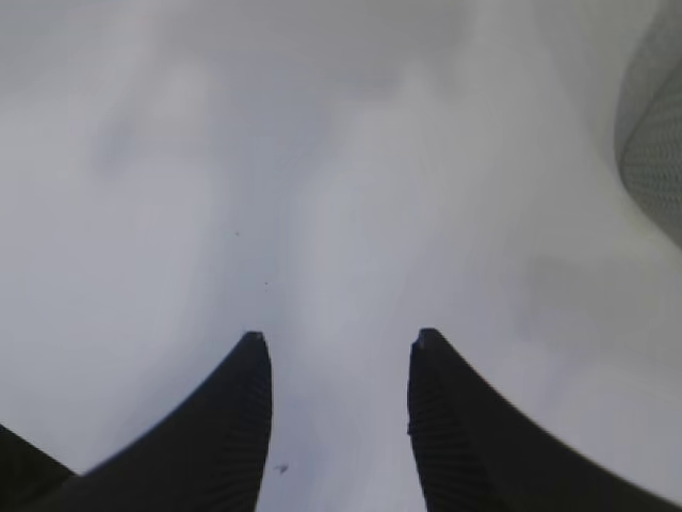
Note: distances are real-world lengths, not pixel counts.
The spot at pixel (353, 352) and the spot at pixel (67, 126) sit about 0.205 m from each other.
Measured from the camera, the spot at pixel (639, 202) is 0.315 m away.
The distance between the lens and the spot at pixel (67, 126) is 0.284 m.
